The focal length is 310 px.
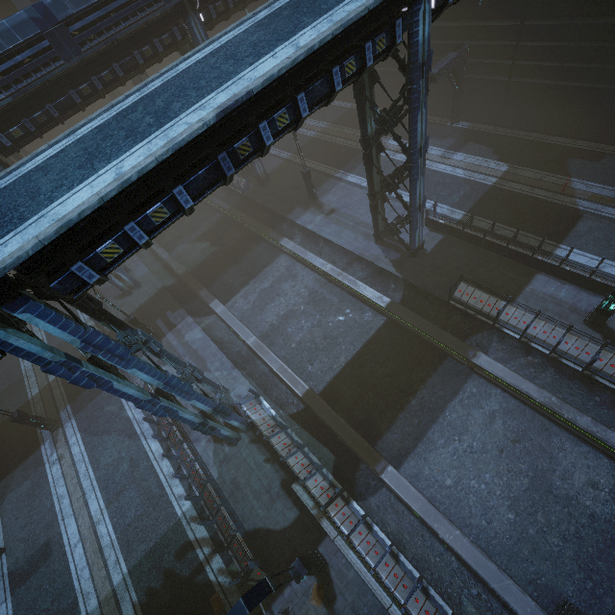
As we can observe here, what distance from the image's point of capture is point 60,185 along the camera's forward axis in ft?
21.2

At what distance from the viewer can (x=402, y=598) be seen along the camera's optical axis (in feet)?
32.5

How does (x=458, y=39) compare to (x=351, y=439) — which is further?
(x=458, y=39)

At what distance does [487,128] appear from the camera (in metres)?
22.4

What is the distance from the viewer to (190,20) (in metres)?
17.5

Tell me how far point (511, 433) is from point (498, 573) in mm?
4976

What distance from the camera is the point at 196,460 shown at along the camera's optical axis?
14242mm

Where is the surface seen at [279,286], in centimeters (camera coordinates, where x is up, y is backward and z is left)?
(142, -2111, 195)

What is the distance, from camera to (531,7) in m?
16.9

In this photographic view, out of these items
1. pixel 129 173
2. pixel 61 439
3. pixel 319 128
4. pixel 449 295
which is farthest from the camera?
pixel 319 128

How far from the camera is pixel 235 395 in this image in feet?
53.5

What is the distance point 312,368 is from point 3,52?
66.4 feet

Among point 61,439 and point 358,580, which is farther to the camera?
point 61,439

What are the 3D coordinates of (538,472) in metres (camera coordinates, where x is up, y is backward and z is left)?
(-6.47, -12.07, -9.07)

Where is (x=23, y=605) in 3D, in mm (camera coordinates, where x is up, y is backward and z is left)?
(-13160, -13562, 12524)

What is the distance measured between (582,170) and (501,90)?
7563 millimetres

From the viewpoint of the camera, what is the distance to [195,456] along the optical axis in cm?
1457

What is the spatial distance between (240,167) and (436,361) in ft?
41.9

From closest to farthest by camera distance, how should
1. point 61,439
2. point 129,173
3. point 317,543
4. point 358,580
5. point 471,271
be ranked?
point 129,173 → point 358,580 → point 317,543 → point 471,271 → point 61,439

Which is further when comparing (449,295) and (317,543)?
(449,295)

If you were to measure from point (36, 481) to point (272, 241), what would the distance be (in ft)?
66.0

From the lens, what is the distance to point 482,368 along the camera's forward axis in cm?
1402

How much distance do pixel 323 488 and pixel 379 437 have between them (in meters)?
3.53
